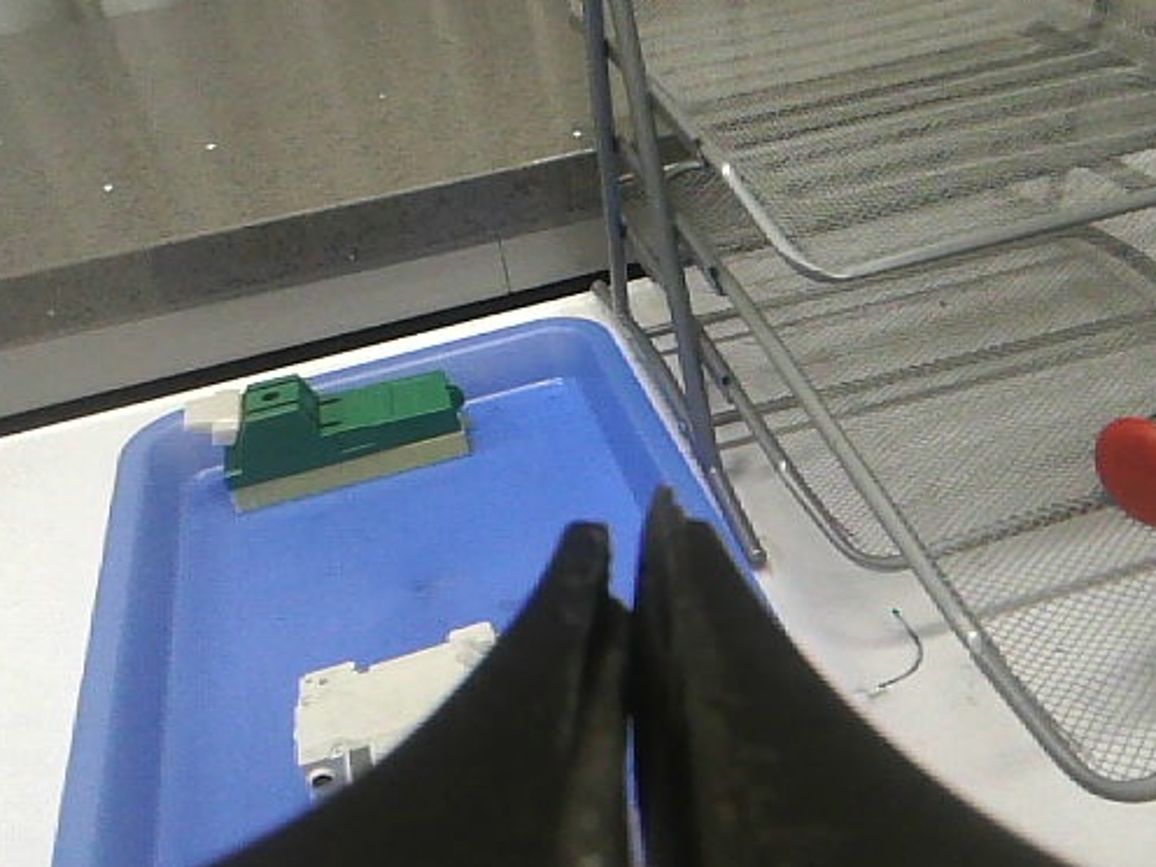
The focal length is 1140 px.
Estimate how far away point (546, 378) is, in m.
0.645
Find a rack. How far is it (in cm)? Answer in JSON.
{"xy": [1001, 150], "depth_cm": 47.1}
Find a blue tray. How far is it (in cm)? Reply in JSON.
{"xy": [224, 604], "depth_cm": 52.1}
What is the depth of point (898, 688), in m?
0.437
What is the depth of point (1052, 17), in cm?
60.0
